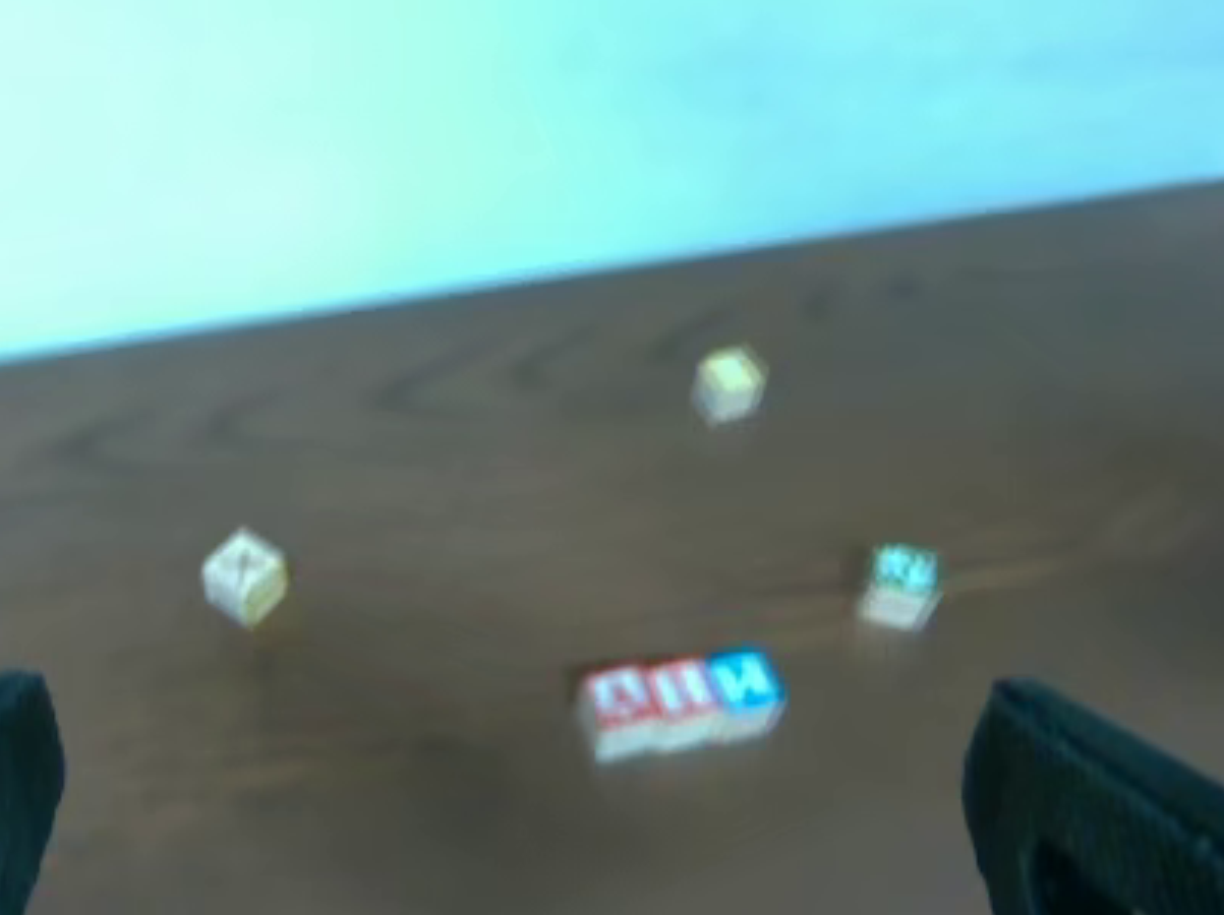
To grasp the block at (242, 571), what opening width is needed in centimeters? -> 4 centimeters.
